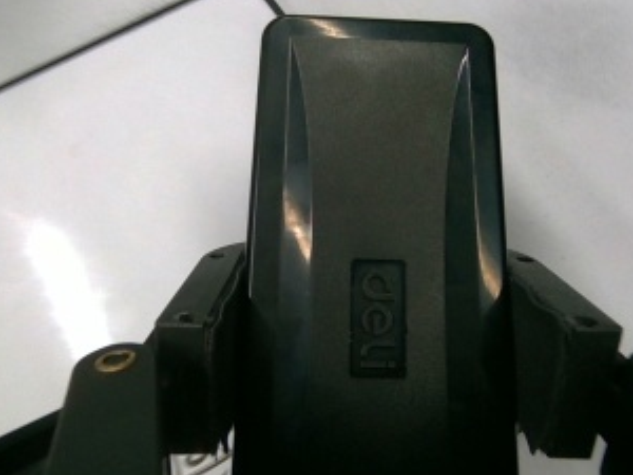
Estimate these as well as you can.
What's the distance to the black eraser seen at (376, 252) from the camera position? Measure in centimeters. 7.3 cm
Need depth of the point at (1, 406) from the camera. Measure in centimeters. 14.1 cm
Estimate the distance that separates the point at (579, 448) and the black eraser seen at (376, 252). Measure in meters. 0.041 m
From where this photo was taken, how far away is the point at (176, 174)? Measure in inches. 6.6 in
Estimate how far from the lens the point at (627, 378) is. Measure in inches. 2.4 in
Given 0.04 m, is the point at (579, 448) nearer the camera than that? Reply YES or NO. NO
